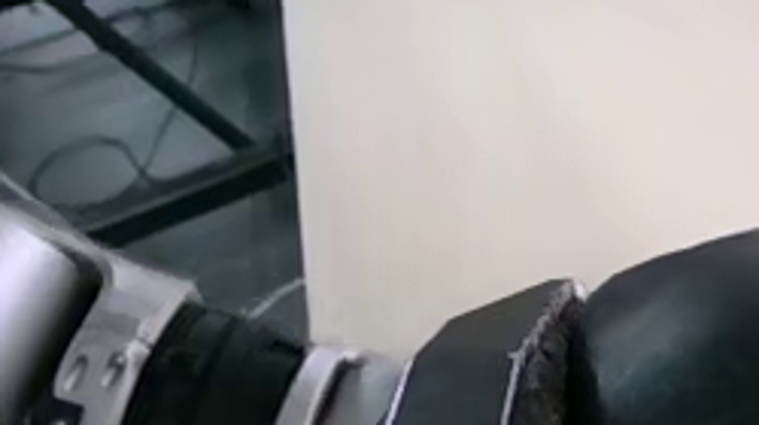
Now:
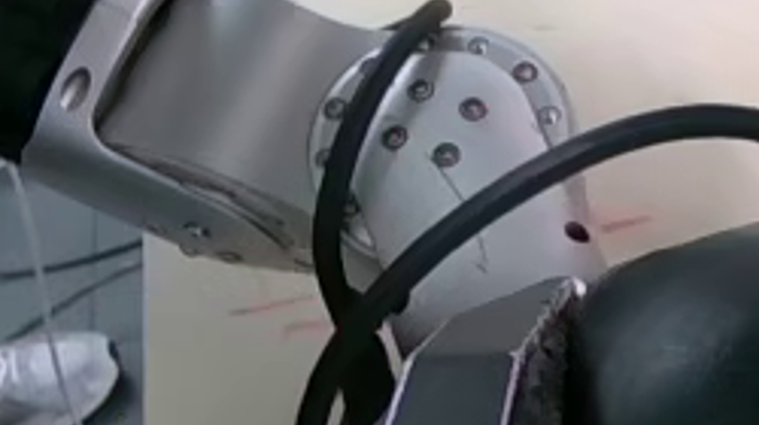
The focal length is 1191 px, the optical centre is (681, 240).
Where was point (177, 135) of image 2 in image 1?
out of view
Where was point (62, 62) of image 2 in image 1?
out of view
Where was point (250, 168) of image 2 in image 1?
out of view
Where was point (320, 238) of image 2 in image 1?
out of view
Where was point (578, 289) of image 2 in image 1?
on the gripper
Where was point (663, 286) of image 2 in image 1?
on the gripper
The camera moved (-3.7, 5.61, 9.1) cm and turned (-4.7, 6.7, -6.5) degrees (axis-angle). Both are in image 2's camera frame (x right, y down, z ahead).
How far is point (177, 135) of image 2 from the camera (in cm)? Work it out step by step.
In image 1: out of view, so can't triangulate
Depth ≈ 26.1 cm
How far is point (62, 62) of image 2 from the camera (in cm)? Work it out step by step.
In image 1: out of view, so can't triangulate
Depth ≈ 25.1 cm
